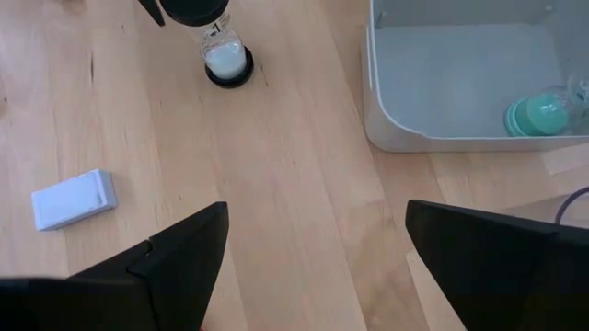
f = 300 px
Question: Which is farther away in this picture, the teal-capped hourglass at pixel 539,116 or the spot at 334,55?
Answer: The spot at 334,55.

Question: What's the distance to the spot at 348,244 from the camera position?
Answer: 25.2 centimetres.

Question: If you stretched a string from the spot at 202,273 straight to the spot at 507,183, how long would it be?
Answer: 27.2 centimetres.

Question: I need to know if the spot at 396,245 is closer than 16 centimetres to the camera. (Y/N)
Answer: N.

